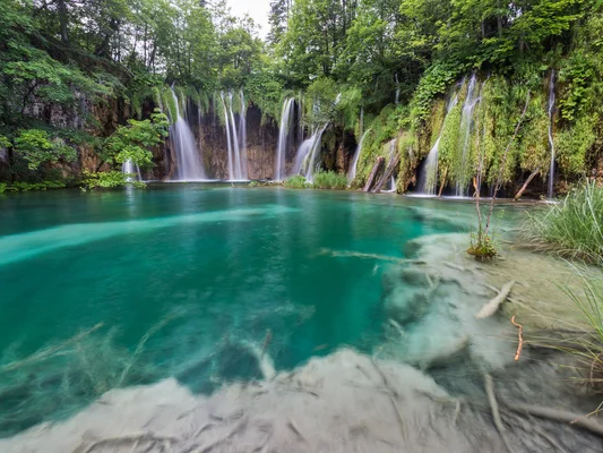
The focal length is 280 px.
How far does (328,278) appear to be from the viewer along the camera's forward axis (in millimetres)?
3449

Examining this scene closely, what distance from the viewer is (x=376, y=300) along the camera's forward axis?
280 cm

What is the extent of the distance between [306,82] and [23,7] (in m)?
16.7

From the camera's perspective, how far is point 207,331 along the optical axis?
2.37m

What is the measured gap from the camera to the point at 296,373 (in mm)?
1803

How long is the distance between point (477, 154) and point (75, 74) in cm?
1634

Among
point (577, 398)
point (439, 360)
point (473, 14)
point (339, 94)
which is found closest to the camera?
point (577, 398)

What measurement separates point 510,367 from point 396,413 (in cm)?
83

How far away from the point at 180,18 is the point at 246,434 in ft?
104

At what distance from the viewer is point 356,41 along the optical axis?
560 inches

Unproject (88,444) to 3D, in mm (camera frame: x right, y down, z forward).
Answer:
(-983, 1013, 1351)

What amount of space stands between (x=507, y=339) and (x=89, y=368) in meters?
2.88

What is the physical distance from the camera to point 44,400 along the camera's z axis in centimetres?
166

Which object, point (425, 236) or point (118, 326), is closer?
point (118, 326)

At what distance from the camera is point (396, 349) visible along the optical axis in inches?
77.8

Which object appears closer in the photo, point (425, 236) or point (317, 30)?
point (425, 236)

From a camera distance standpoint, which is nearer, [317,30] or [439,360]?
[439,360]

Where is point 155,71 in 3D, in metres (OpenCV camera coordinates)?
(-13.18, -14.05, 26.13)

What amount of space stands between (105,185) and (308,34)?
17.0 m

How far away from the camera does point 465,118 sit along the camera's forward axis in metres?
10.1

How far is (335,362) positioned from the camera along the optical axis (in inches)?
74.0

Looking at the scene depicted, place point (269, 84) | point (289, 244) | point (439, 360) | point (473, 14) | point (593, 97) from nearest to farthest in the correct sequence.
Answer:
point (439, 360) < point (289, 244) < point (593, 97) < point (473, 14) < point (269, 84)

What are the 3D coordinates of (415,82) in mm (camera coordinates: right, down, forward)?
(5895, -7389, 13993)
